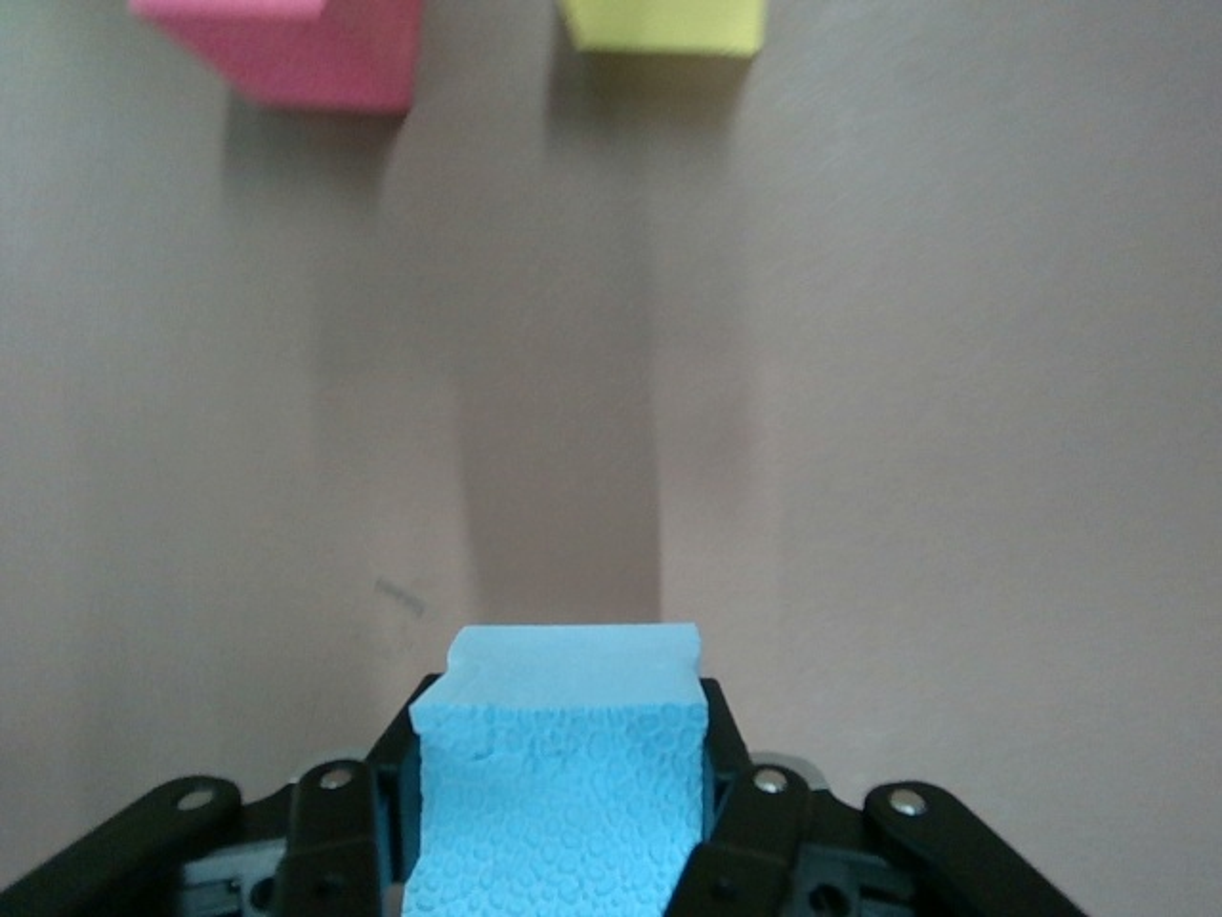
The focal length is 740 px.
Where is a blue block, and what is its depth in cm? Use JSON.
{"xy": [554, 774], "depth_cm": 13.0}
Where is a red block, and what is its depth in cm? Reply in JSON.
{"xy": [287, 50], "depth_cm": 21.7}
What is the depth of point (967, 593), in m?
0.235
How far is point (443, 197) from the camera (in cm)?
25.5
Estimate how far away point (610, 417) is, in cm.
24.9
